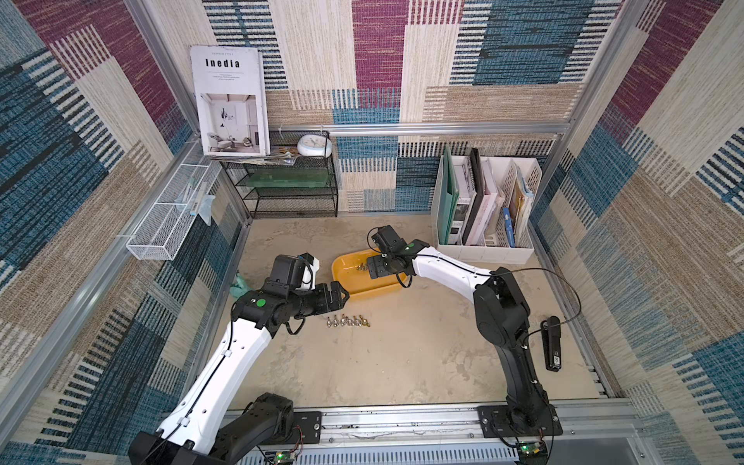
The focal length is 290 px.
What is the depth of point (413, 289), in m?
1.003
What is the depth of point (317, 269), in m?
0.724
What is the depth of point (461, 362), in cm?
85.2
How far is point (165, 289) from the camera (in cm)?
79.3
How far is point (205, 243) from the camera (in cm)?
98.5
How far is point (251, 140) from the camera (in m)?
0.811
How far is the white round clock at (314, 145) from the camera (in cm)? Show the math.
Real span ≈ 10.4 cm
Endpoints: (297, 145), (332, 145)
Span in pixels = 332 - 297 = 35 px
Distance = focal length · real span / span in pixels = 290 · 10.4 / 35 = 86.2 cm
